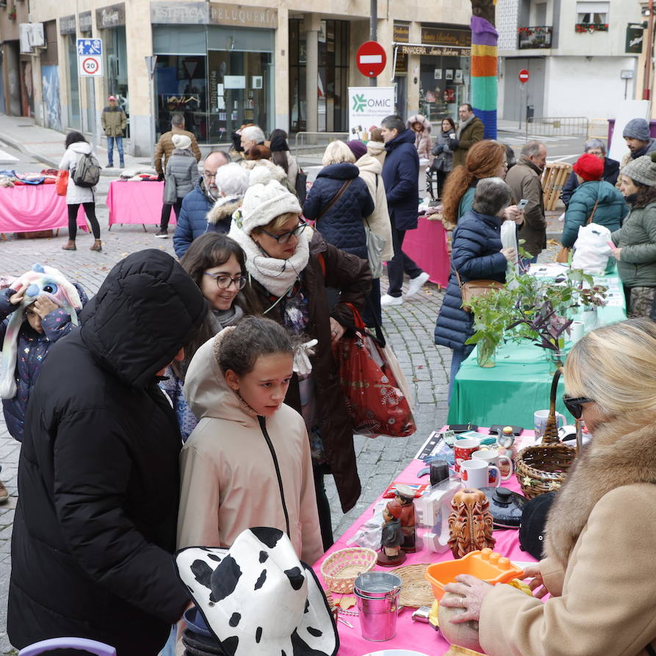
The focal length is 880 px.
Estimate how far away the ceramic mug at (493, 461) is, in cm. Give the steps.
Edge pixels: (475, 451), (509, 477)
True size ~ 18.3 cm
Size in pixels = sqrt((509 - 475)**2 + (477 - 451)**2) = 43 px
Depth = focal length * true size / size in pixels = 880 * 18.3 / 43 = 374.5 cm
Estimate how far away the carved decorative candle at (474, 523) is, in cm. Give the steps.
Edge pixels: (465, 488), (465, 555)
True size ~ 23.1 cm
Size in pixels = 555 - 488 = 67 px
Depth = focal length * true size / size in pixels = 880 * 23.1 / 67 = 303.4 cm
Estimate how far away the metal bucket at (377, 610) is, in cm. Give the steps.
Edge pixels: (376, 571), (376, 642)
True size ~ 20.5 cm
Size in pixels = 642 - 571 = 71 px
Depth = focal length * true size / size in pixels = 880 * 20.5 / 71 = 254.1 cm
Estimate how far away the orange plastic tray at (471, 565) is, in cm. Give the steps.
Edge pixels: (432, 591), (522, 567)
True size ~ 29.3 cm
Size in pixels = sqrt((522 - 432)**2 + (591 - 567)**2) = 93 px
Depth = focal length * true size / size in pixels = 880 * 29.3 / 93 = 277.2 cm
